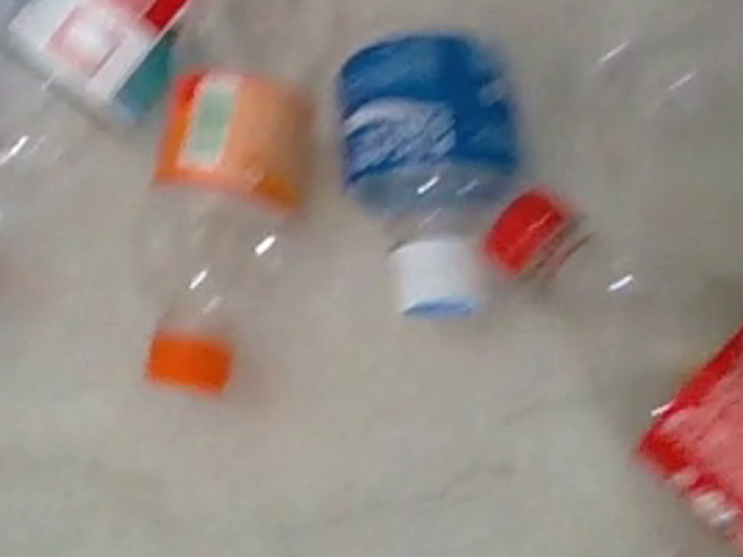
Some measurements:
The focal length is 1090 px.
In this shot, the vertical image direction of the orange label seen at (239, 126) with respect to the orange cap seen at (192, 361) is up.
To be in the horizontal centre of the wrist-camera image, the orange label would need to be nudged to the right.
